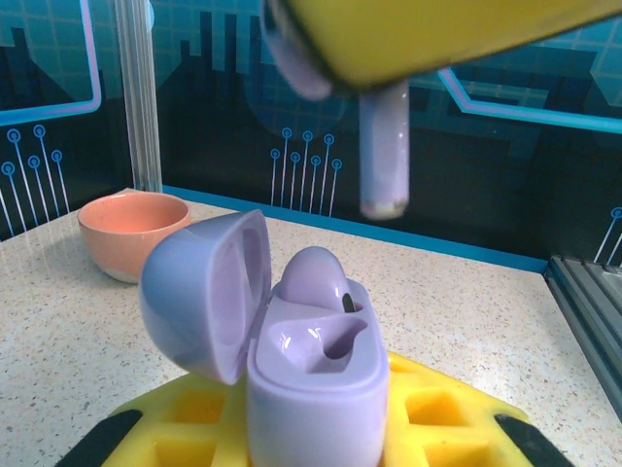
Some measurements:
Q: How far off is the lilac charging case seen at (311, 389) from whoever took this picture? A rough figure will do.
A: Somewhere near 5 centimetres.
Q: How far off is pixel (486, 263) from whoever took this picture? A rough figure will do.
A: Somewhere near 56 centimetres.
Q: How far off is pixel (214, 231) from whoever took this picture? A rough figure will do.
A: Somewhere near 6 centimetres.
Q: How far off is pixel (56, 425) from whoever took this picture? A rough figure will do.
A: Somewhere near 27 centimetres.
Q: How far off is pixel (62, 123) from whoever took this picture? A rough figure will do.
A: Somewhere near 55 centimetres.
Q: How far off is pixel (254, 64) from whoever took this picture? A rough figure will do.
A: Somewhere near 61 centimetres.
